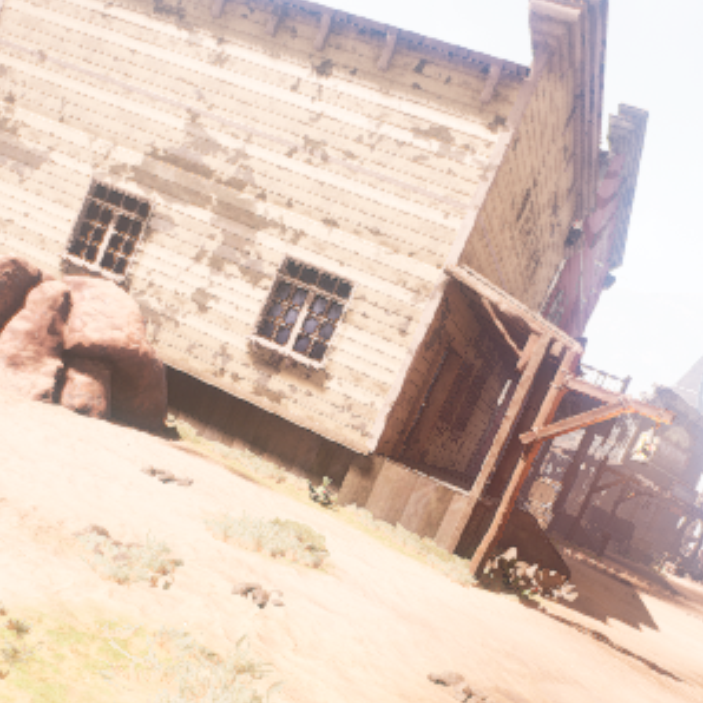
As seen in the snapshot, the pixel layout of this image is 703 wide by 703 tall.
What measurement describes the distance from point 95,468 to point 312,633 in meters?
3.28

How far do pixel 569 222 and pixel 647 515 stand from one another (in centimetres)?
3328

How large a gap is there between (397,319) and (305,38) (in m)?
4.97

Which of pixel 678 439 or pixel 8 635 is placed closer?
pixel 8 635

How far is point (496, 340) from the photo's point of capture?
51.7 feet

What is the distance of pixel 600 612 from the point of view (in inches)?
486

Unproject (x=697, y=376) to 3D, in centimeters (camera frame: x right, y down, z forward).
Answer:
(3246, 264, 7038)

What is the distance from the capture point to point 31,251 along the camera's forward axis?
1447cm

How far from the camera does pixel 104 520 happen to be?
19.3ft

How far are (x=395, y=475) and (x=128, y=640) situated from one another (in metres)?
8.11

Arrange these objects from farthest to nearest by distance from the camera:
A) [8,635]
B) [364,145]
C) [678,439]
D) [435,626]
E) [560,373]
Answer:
[678,439]
[364,145]
[560,373]
[435,626]
[8,635]

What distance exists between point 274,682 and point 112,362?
778 cm

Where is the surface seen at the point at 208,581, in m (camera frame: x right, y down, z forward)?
(-1.04, 1.69, 5.32)

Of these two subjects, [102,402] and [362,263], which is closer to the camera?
[102,402]

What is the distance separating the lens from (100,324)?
431 inches

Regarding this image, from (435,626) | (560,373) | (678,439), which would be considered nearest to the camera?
(435,626)

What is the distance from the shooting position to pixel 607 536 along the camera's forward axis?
83.8ft

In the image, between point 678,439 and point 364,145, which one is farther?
point 678,439

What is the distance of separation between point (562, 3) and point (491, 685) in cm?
1004

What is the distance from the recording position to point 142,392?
11197 mm

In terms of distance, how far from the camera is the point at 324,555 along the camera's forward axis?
7.35m

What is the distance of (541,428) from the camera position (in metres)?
9.85

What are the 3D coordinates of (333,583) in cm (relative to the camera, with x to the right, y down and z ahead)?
(-16, 217, 676)
